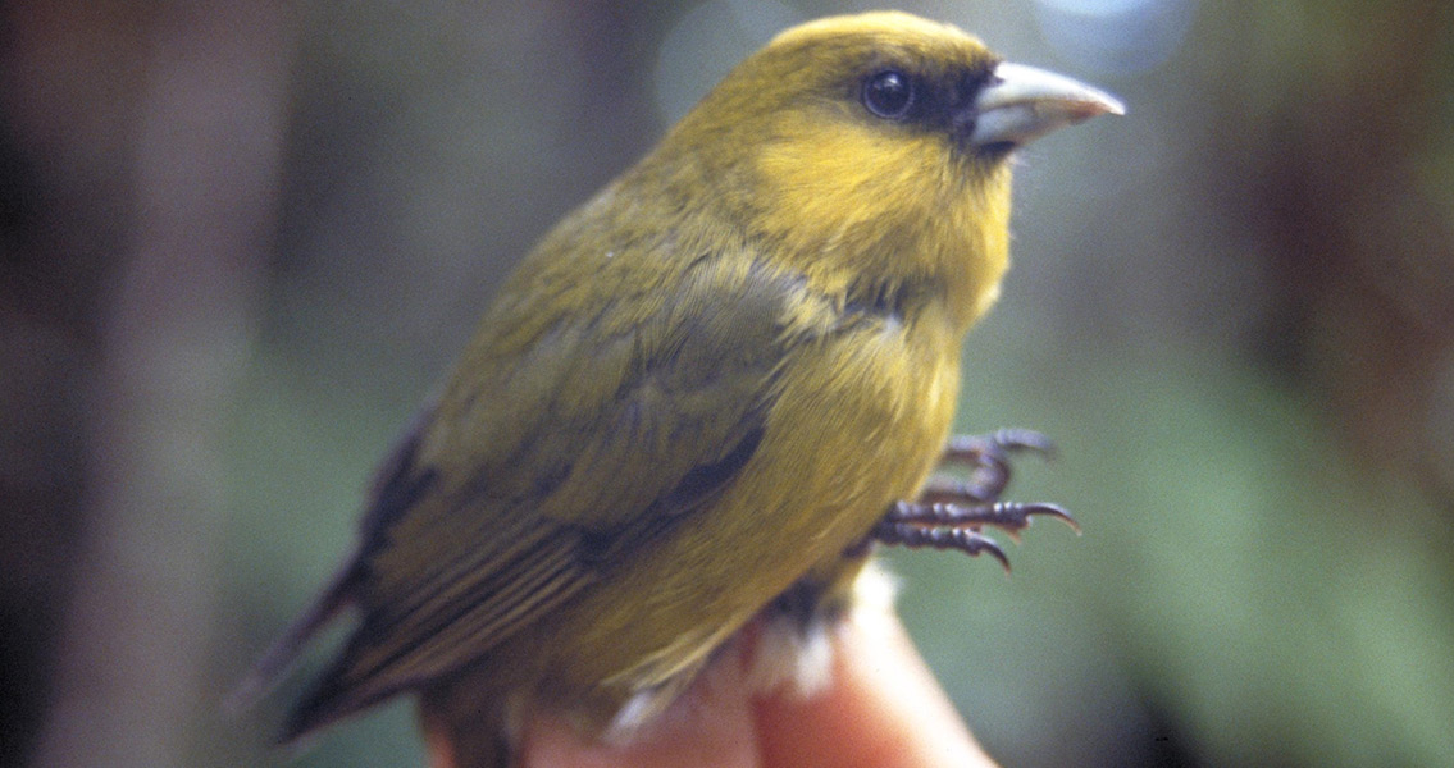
- With the gripper opened to 20 millimeters, will the bird at (x=700, y=397) fit between the fingers?
Options: No | Yes
- No
